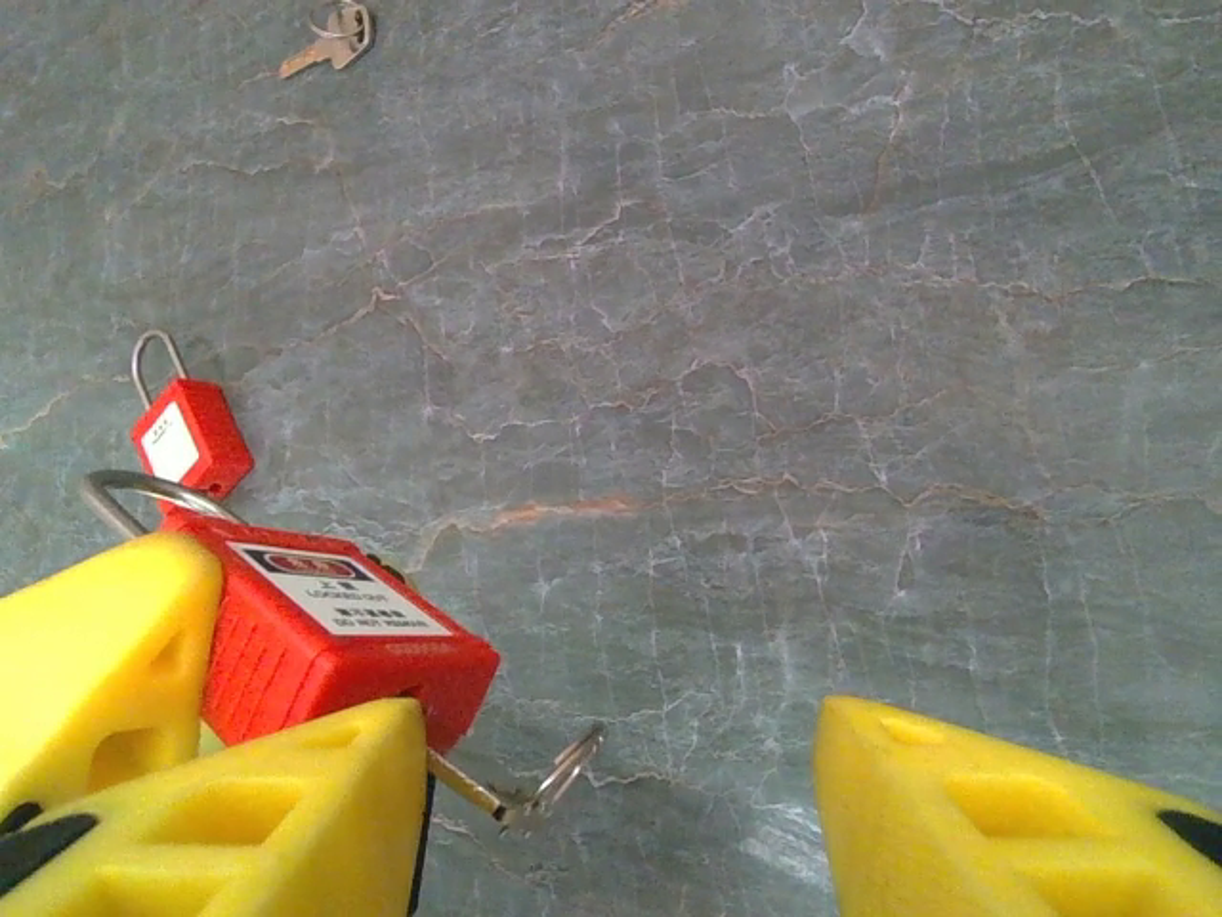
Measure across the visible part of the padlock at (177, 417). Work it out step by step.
Real size ≈ 4.2 cm
Edge pixels: (132, 438), (224, 397)
Size in the image = √((224 − 132)² + (438 − 397)²) = 101 px
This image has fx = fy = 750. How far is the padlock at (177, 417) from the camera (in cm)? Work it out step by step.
Distance from the camera = focal length × real size / size in the image = 750 × 4.2 / 101 = 31.2 cm
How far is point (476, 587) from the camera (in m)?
0.257
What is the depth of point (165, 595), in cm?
10.0
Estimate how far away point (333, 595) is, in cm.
11.4
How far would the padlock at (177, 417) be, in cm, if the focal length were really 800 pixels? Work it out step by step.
Distance from the camera = focal length × real size / size in the image = 800 × 4.2 / 101 = 33.3 cm
